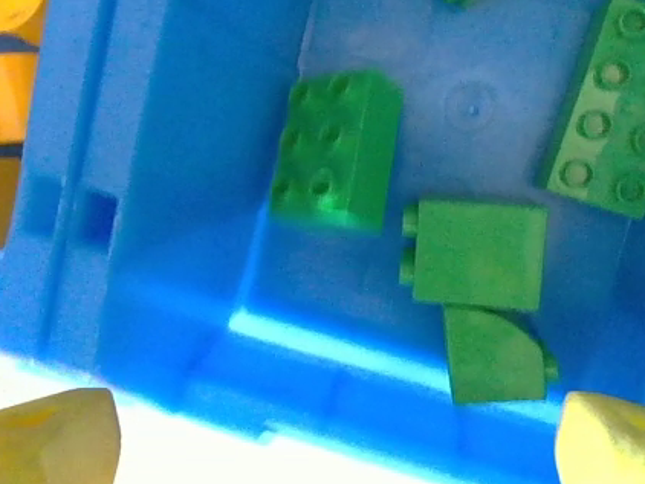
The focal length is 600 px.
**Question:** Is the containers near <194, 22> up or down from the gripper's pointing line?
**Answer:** Up

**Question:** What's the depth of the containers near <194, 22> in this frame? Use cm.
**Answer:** 12.4 cm

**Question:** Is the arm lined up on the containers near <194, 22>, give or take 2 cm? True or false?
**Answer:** False

